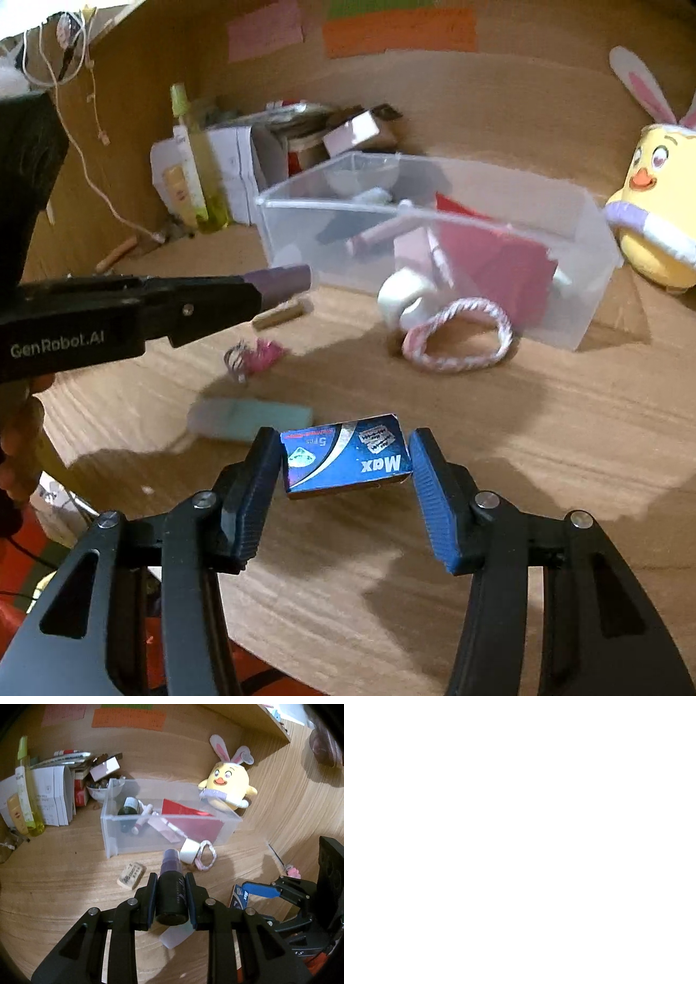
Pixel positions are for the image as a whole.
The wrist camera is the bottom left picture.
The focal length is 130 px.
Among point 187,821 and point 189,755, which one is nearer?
point 187,821

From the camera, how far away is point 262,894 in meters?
0.146

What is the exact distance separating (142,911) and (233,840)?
0.310m

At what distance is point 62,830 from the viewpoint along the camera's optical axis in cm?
20.9

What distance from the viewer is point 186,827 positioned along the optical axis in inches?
8.31

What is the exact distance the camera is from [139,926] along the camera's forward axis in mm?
66

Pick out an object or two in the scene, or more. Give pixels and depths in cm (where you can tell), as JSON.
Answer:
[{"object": "clear plastic bin", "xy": [167, 835]}, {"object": "yellow chick plush", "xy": [228, 788], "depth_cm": 35.7}, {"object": "white tape roll", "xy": [189, 851], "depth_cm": 20.5}, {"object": "purple cap", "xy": [170, 861], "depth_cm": 13.3}, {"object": "eraser", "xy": [130, 875], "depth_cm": 17.4}]

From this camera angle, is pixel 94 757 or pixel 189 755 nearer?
pixel 94 757

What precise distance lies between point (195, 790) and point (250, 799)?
0.766 feet

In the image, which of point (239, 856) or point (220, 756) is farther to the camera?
point (220, 756)

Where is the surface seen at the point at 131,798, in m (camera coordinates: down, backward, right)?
(-0.097, -0.261, -0.086)

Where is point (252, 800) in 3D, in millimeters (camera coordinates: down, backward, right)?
(-157, -402, 293)

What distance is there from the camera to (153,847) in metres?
0.225

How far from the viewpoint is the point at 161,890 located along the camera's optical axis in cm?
9.8

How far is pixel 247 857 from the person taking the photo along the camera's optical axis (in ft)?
0.920

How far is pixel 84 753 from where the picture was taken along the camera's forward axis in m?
0.184

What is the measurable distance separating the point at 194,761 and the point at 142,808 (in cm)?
28.0

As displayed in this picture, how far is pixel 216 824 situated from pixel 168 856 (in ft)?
0.420
